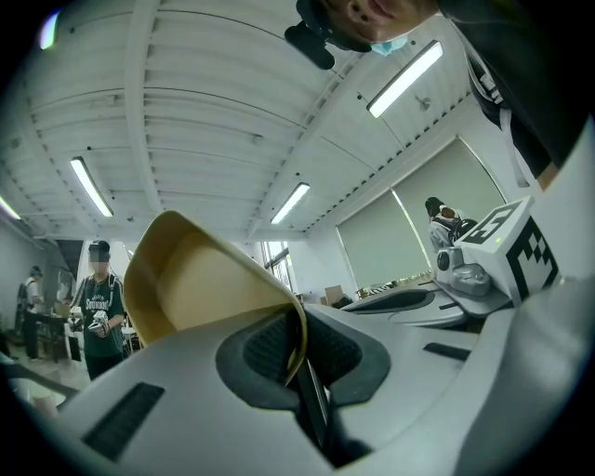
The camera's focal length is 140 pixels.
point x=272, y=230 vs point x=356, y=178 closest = point x=356, y=178
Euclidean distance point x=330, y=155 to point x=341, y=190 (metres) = 1.2
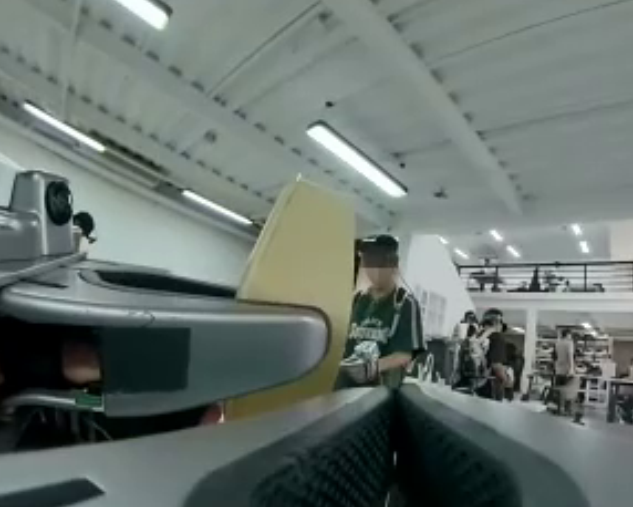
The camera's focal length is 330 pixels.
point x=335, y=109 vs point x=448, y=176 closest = point x=335, y=109
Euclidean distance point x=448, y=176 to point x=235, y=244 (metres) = 3.8
